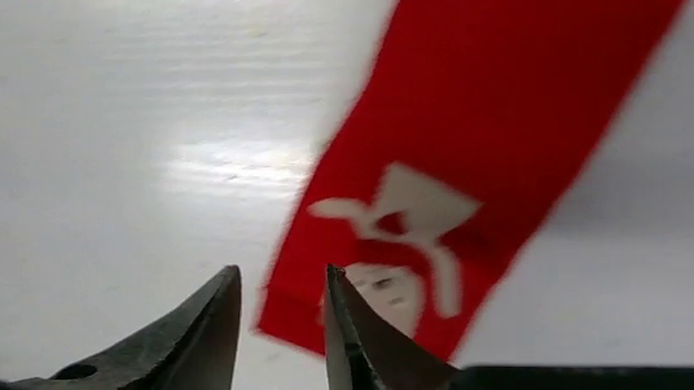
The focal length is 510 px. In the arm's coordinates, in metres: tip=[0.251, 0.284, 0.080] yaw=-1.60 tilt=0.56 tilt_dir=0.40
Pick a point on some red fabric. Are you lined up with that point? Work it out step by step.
Red fabric: at (531, 14)
Going straight down, the gripper lands at: (326, 210)
Error right in the image ≈ 0.066 m
Error up in the image ≈ 0.074 m
Image right, in the arm's axes = (cos(yaw), sin(yaw)) = (cos(-1.60), sin(-1.60)) = (-0.029, -1.000)
Image up, in the arm's axes = (-sin(yaw), cos(yaw)) = (1.000, -0.029)
Move = error right × image right + error up × image up = 0.066 × (-0.029, -1.000) + 0.074 × (1.000, -0.029) = (0.072, -0.068) m
Target = tip + move = (0.251, 0.284) + (0.072, -0.068) = (0.323, 0.216) m
Length of the move = √(0.072² + (-0.068)²) = 0.099 m
Lined up (within 0.02 m)? 0.099 ≥ 0.02, so no
